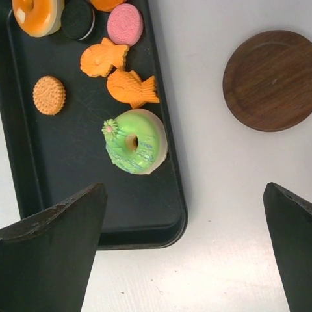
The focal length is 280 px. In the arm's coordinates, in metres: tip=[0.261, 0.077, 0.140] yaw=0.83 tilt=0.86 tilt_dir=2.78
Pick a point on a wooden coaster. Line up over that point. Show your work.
Wooden coaster: at (274, 79)
Where the gripper would land: (239, 159)
Gap right in the picture ≈ 0.031 m
Gap up in the picture ≈ 0.073 m
Picture right, in the arm's axes = (cos(yaw), sin(yaw)) = (cos(0.83), sin(0.83)) = (0.675, 0.738)
Picture up, in the arm's axes = (-sin(yaw), cos(yaw)) = (-0.738, 0.675)
Move = gap right · picture right + gap up · picture up = 0.031 · (0.675, 0.738) + 0.073 · (-0.738, 0.675) = (-0.033, 0.072) m
Goal = tip + move = (0.261, 0.077) + (-0.033, 0.072) = (0.228, 0.149) m
Length of the move = √((-0.033)² + 0.072²) = 0.079 m
Lined up before moving (within 0.02 m)? 0.079 ≥ 0.02, so no
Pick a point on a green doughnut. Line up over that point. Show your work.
Green doughnut: at (134, 141)
Where the gripper would land: (239, 159)
Gap right in the picture ≈ -0.108 m
Gap up in the picture ≈ 0.015 m
Picture right, in the arm's axes = (cos(yaw), sin(yaw)) = (cos(0.83), sin(0.83)) = (0.675, 0.738)
Picture up, in the arm's axes = (-sin(yaw), cos(yaw)) = (-0.738, 0.675)
Move = gap right · picture right + gap up · picture up = -0.108 · (0.675, 0.738) + 0.015 · (-0.738, 0.675) = (-0.084, -0.070) m
Goal = tip + move = (0.261, 0.077) + (-0.084, -0.070) = (0.177, 0.007) m
Length of the move = √((-0.084)² + (-0.070)²) = 0.109 m
Lined up before moving (within 0.02 m)? 0.109 ≥ 0.02, so no
